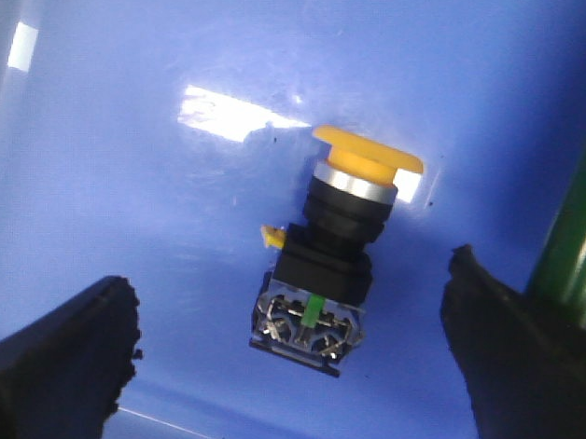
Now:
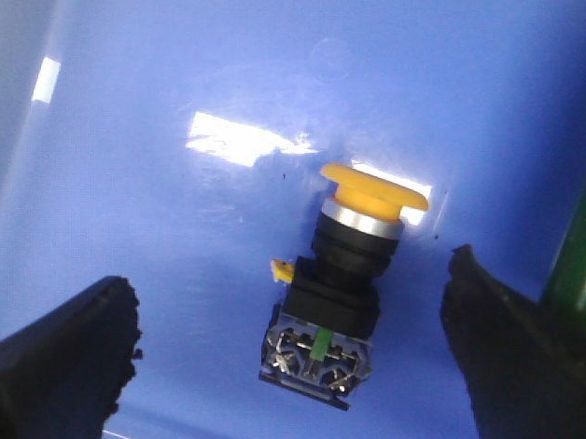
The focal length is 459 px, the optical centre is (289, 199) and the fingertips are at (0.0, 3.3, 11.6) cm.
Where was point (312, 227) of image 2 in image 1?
[304, 193]
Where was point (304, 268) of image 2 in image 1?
[296, 234]
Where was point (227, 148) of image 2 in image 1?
[215, 110]
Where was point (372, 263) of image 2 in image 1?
[365, 228]
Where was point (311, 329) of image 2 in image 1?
[302, 296]
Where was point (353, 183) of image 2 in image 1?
[346, 144]
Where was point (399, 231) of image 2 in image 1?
[393, 195]
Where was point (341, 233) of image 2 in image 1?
[333, 197]
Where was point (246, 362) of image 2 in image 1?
[237, 330]
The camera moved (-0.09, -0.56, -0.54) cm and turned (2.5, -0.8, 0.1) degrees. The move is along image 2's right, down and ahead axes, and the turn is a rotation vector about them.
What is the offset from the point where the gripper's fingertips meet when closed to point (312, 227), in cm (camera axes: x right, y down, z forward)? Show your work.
In image 1: (304, 193)
Lens distortion: small
With the camera's turn undone = (304, 193) rotated by (-2.5, 0.8, -0.1) degrees = (310, 213)
Disparity in y = 213 - 227 = -14 px
Pixels from centre = 213 - 199 = 14 px
Depth = (focal length · move down - pixels from centre · move ahead) / disparity = (459 · (-0.56) - 14 · (-0.54)) / (-14) = (-257.04 - (-7.56)) / (-14) = -249.48 / (-14) = 17.8 cm
Right of the camera = (x - centre x) · depth / focal length = (312 - 289) · 17.8 / 459 = 0.9 cm
Down from the camera = (y - centre y) · depth / focal length = (227 - 199) · 17.8 / 459 = 1.1 cm
From the fingertips = (right, down, depth) - fingertips = (0.9, 1.1, 17.8) - (0.0, 3.3, 11.6) = (0.9, -2.2, 6.2) cm
Between the fingers? no
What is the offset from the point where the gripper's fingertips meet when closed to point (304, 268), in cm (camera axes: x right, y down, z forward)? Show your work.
In image 1: (296, 234)
Lens distortion: small
With the camera's turn undone = (296, 234) rotated by (-2.5, 0.8, -0.1) degrees = (303, 254)
Disparity in y = 254 - 268 = -14 px
Pixels from centre = 254 - 199 = 55 px
Depth = (focal length · move down - pixels from centre · move ahead) / disparity = (459 · (-0.56) - 55 · (-0.54)) / (-14) = (-257.04 - (-29.7)) / (-14) = -227.34 / (-14) = 16.2 cm
Right of the camera = (x - centre x) · depth / focal length = (304 - 289) · 16.2 / 459 = 0.5 cm
Down from the camera = (y - centre y) · depth / focal length = (268 - 199) · 16.2 / 459 = 2.4 cm
From the fingertips = (right, down, depth) - fingertips = (0.5, 2.4, 16.2) - (0.0, 3.3, 11.6) = (0.5, -0.9, 4.6) cm
Between the fingers? no
